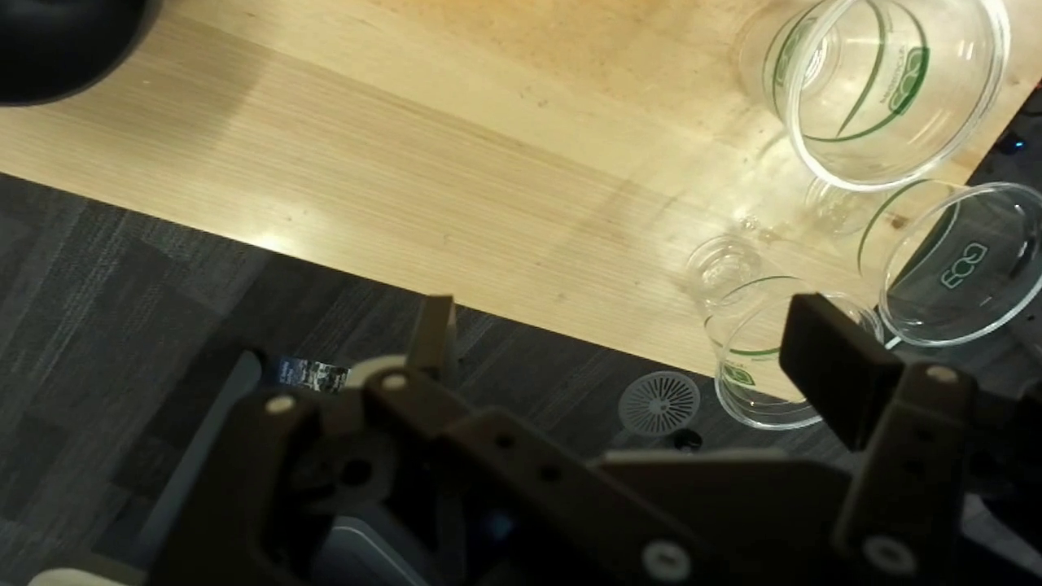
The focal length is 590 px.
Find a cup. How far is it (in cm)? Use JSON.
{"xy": [873, 72], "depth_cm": 32.6}
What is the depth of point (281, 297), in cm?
138.9
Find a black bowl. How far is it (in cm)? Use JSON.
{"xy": [67, 37], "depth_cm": 30.8}
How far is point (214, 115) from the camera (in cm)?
35.0
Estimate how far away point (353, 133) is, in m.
0.361
